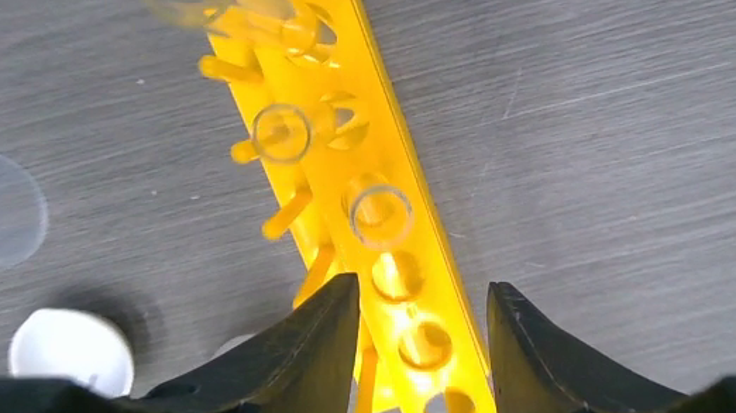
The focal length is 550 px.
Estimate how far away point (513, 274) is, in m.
0.314
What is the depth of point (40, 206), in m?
0.293
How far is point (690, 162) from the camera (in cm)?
30.3
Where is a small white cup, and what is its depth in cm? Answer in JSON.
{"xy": [79, 347], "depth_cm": 29.7}
